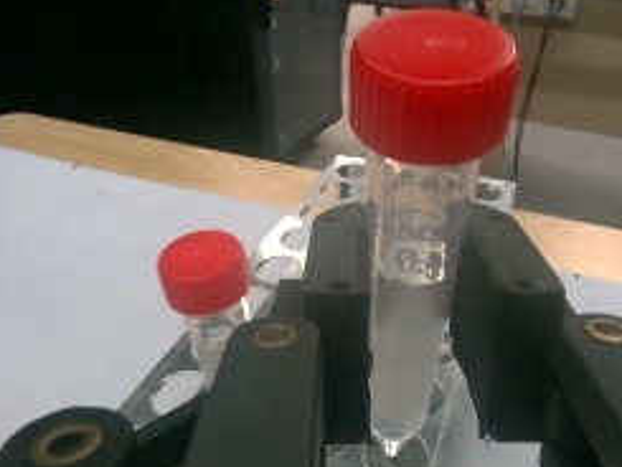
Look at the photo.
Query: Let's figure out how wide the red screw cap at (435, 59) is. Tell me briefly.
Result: Looks like 0.018 meters.
